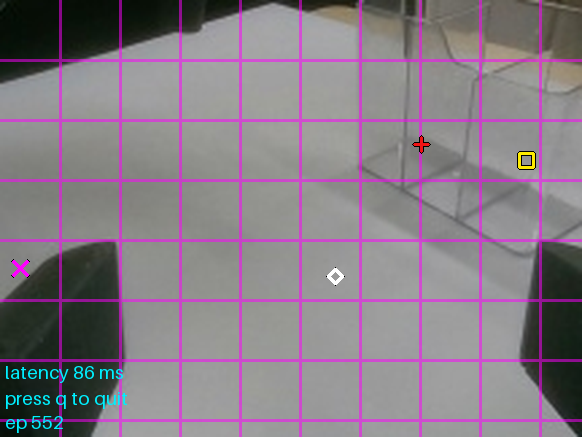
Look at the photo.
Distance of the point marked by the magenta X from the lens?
12.2 inches
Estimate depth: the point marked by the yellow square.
10.6 inches
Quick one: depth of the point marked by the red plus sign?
12.6 inches
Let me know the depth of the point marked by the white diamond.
11.4 inches
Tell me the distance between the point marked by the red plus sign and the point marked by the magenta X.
8.9 inches
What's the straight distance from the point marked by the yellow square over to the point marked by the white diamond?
4.1 inches
